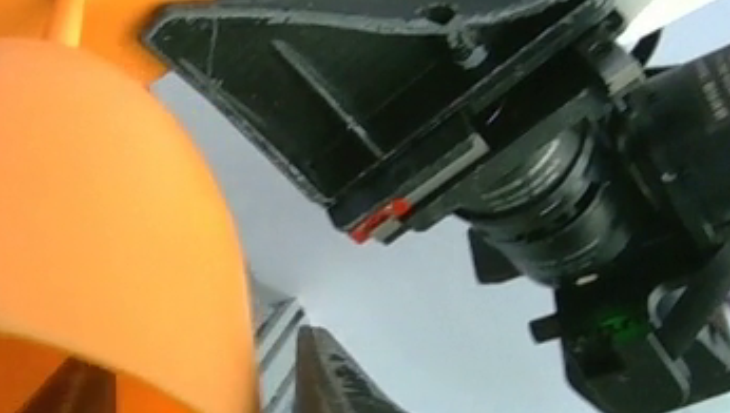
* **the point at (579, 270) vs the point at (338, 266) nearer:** The point at (579, 270)
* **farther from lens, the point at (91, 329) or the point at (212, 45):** The point at (212, 45)
